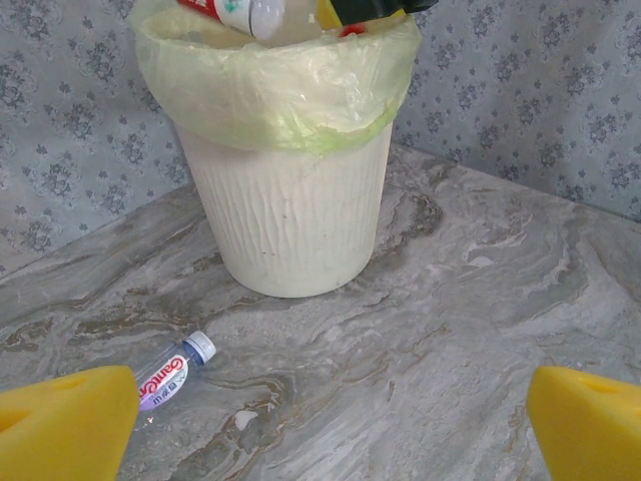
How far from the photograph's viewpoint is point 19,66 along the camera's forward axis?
1.521 ft

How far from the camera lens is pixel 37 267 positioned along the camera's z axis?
0.552 meters

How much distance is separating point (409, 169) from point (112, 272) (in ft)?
1.701

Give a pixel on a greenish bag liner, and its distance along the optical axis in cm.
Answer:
(280, 91), 29.6 cm

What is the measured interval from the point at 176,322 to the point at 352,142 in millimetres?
301

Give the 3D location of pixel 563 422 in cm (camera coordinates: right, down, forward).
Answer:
(4.9, 3.7, 8.0)

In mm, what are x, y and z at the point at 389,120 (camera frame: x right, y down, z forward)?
(60, -113, 370)

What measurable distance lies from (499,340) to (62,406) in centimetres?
45.3

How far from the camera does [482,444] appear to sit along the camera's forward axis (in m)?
0.357

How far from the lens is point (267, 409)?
0.388 m

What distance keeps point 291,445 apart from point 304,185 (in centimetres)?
24.1

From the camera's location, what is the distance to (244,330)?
0.462m

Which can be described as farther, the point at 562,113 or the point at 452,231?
the point at 562,113

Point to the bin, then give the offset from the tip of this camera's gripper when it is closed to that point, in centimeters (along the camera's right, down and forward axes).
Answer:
(290,221), offset (-3.6, -5.4, 30.8)

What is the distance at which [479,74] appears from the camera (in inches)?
27.95

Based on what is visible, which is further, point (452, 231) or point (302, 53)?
point (452, 231)

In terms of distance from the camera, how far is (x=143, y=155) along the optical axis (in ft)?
2.061

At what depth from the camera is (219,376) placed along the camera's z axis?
0.417 metres

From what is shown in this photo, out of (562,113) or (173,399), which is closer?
(173,399)

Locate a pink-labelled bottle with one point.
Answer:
(169, 376)
